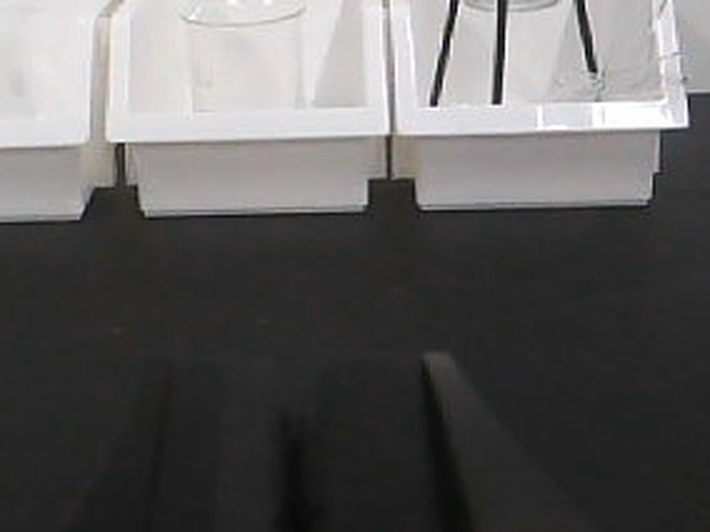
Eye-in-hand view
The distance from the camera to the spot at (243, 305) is 59 centimeters.
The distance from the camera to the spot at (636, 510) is 45 centimeters.
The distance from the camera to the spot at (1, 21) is 82 centimeters.
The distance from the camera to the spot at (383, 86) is 66 centimeters.
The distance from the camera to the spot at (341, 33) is 81 centimeters.
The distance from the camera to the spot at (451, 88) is 75 centimeters.
